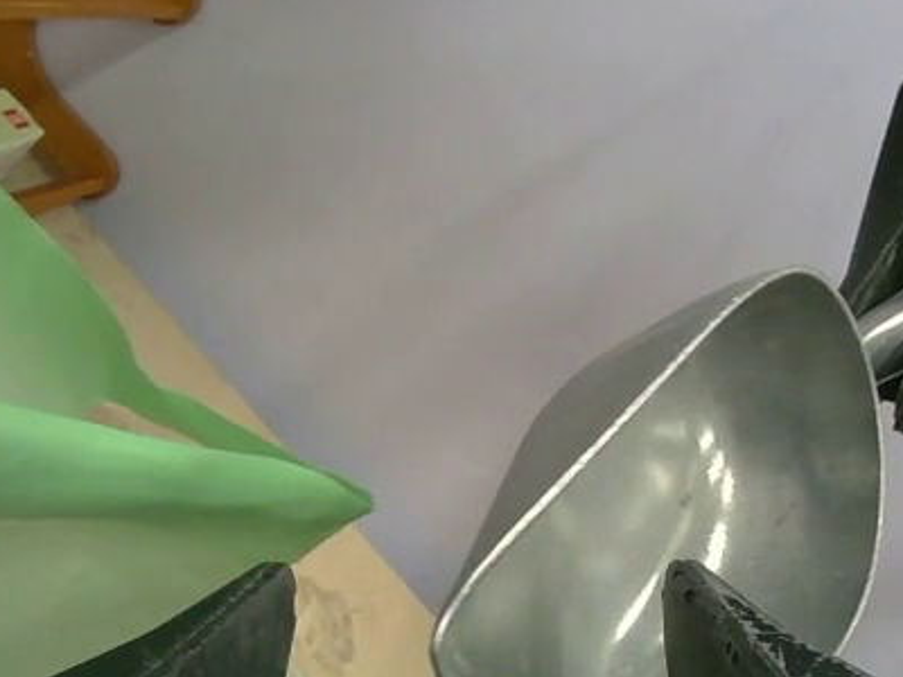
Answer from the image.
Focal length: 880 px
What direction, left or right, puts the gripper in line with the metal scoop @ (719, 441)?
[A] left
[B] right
B

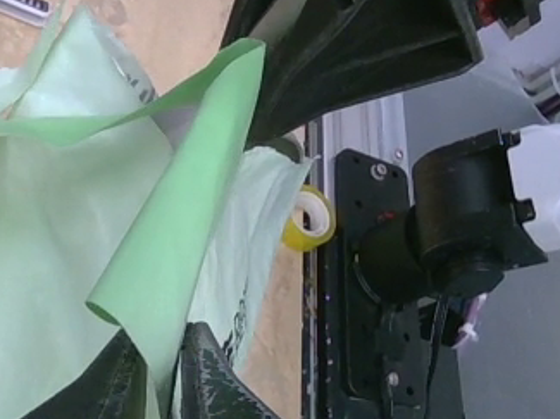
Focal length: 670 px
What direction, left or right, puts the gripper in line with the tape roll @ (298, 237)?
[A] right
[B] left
A

